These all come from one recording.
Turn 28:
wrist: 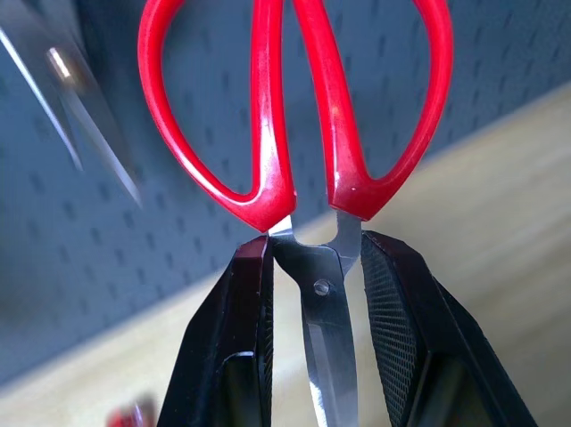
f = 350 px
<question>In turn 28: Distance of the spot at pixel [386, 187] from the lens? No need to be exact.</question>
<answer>9 cm</answer>
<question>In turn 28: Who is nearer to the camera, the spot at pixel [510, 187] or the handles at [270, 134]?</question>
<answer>the handles at [270, 134]</answer>
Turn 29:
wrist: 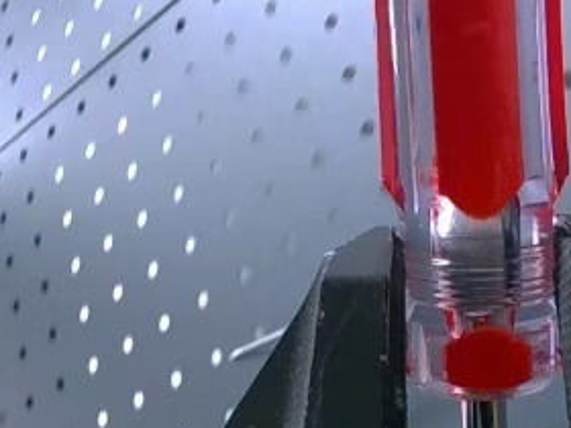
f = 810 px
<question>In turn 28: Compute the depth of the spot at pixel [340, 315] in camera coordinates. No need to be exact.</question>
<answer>10 cm</answer>
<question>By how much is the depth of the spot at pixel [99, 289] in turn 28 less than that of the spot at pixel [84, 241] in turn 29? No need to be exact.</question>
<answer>11 cm</answer>
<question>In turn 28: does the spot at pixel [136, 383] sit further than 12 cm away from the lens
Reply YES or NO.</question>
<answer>YES</answer>
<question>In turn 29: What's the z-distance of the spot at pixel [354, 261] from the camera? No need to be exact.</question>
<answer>9 cm</answer>
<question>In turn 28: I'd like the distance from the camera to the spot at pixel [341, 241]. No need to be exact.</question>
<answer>10 cm</answer>
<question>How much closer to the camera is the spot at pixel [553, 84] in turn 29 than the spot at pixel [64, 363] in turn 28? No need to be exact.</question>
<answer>19 cm</answer>
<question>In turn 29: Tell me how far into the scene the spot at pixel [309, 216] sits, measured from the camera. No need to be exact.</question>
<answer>31 cm</answer>
